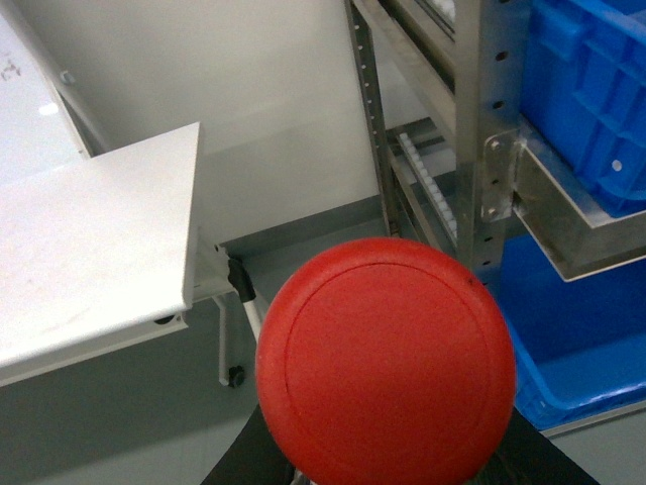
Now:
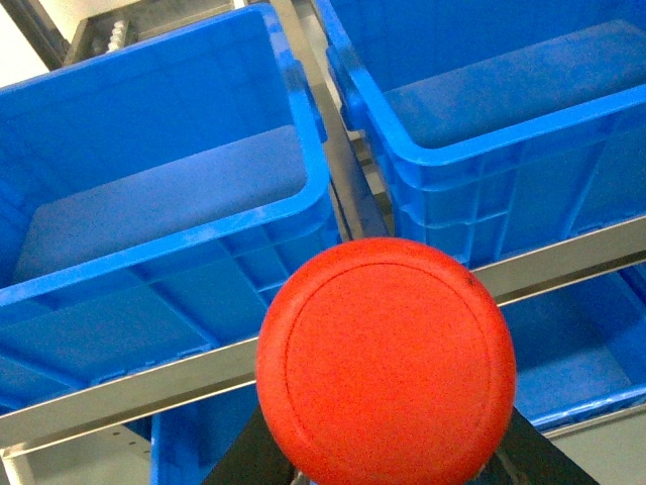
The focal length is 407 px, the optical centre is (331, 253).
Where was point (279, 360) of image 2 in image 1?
moved
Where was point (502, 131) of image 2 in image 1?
out of view
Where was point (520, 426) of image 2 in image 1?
on the gripper
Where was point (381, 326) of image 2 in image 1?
moved
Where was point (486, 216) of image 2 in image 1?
out of view
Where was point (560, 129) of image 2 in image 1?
out of view
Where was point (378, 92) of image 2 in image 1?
[612, 15]
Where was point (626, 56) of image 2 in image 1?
out of view
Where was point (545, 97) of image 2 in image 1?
out of view
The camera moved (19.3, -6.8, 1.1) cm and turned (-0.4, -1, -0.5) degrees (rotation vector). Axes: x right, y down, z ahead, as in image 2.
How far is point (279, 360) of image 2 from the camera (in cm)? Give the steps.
Match in image 1: it moved, so can't triangulate
Depth by eye ≈ 6.0 cm
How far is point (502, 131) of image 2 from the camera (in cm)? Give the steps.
Match in image 1: out of view, so can't triangulate
Depth by eye ≈ 24.6 cm
